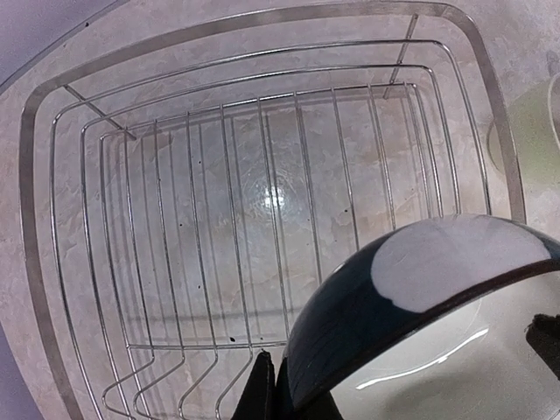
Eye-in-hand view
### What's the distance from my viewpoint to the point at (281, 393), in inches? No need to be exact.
around 3 in

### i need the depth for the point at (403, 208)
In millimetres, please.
around 247 mm

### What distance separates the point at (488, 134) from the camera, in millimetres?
around 241 mm

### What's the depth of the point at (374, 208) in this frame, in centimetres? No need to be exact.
around 25 cm

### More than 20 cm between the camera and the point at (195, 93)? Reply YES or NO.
YES

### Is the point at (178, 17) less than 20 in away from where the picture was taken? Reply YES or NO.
YES

